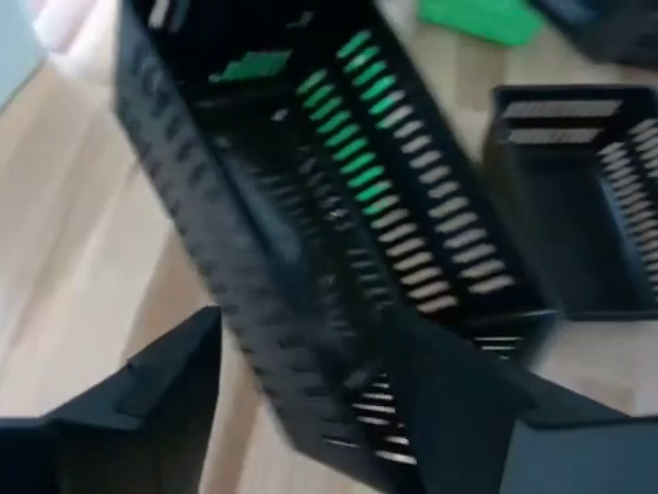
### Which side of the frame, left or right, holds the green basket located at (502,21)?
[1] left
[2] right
2

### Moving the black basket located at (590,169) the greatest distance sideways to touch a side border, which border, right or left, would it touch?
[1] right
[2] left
2

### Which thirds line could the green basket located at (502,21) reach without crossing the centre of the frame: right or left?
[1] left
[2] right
2

